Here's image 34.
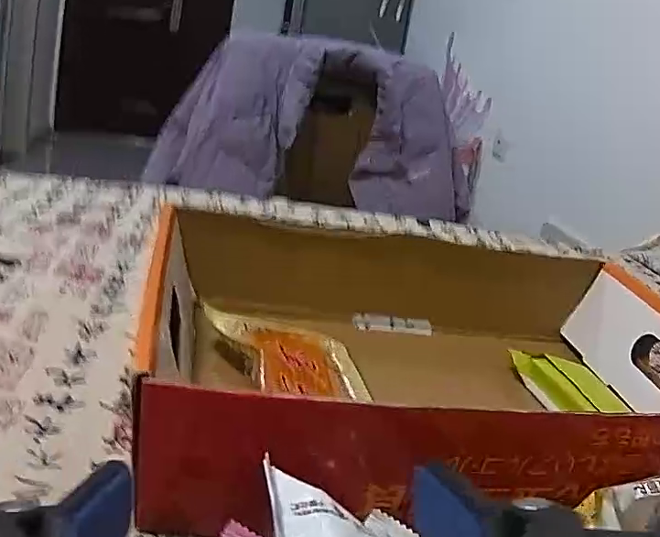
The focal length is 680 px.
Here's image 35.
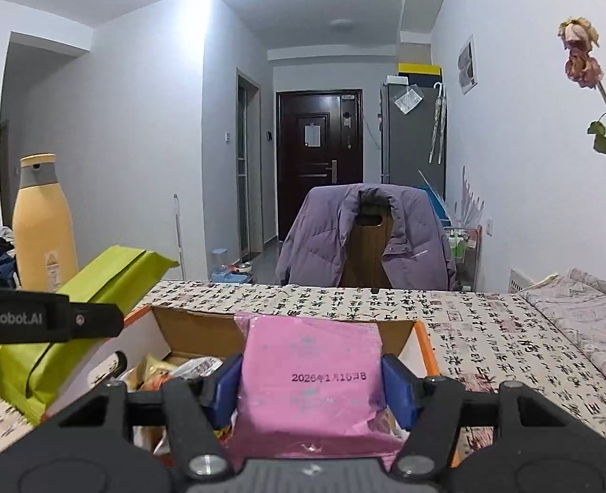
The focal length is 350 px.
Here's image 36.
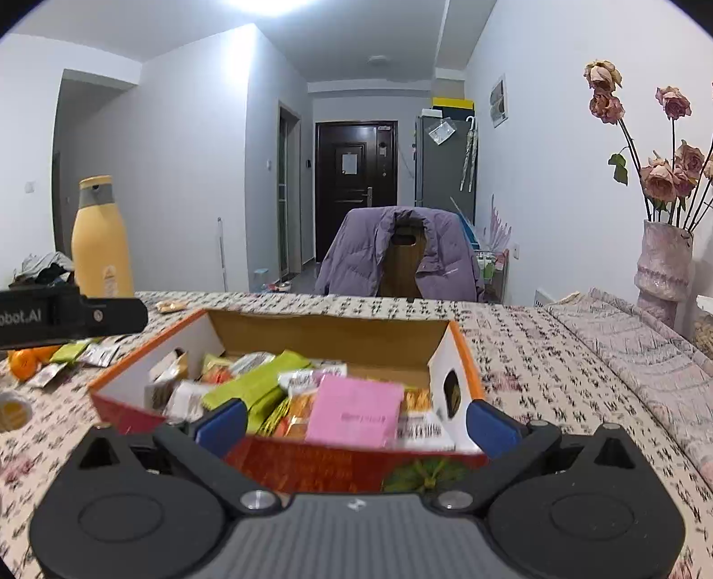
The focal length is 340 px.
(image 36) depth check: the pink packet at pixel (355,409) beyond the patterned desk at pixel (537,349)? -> No
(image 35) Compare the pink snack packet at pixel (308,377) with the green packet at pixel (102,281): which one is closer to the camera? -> The pink snack packet sits closer.
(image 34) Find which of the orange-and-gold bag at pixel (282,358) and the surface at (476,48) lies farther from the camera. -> The surface at (476,48) is deeper.
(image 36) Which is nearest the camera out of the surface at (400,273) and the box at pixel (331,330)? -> The box at pixel (331,330) is closer.
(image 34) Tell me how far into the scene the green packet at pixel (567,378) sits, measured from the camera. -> 41.5 cm or so.
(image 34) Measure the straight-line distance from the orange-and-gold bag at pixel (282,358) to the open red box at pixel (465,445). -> Roughly 13.7 cm in a straight line.
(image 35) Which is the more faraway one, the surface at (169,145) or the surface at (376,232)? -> I'd go with the surface at (169,145).
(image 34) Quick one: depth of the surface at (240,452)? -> About 23.7 cm from the camera.
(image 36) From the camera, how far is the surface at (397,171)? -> Depth: 458.6 cm.
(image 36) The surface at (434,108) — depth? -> Around 290.9 cm.
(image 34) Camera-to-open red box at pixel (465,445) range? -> 25.1 cm or so.
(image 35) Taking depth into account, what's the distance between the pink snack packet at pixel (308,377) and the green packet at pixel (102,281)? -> roughly 14.1 cm
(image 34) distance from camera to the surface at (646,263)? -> The surface at (646,263) sits about 83.6 cm away.
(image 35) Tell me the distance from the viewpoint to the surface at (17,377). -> The camera is 11.9 cm from the surface at (17,377).
